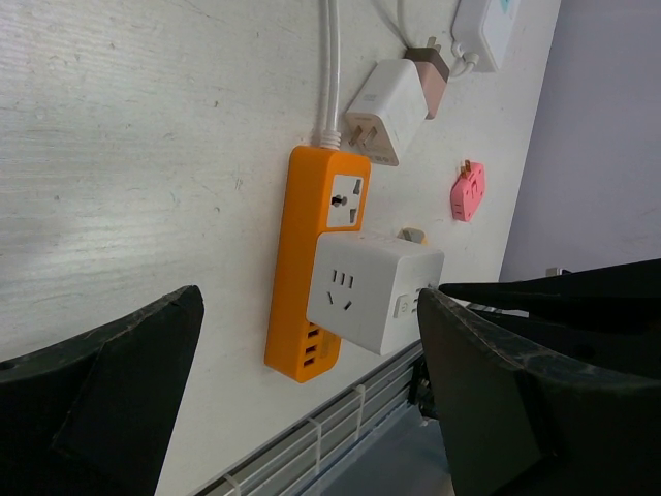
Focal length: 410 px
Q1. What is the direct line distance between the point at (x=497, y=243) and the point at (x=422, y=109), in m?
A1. Best guess: 0.463 m.

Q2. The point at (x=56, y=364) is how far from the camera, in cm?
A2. Roughly 7.7 cm from the viewpoint.

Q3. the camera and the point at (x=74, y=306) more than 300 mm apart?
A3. no

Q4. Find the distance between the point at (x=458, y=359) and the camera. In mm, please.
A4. I'd say 105 mm.

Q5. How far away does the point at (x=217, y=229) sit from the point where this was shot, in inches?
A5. Somewhere near 9.0 in.

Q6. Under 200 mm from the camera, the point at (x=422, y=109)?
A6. no

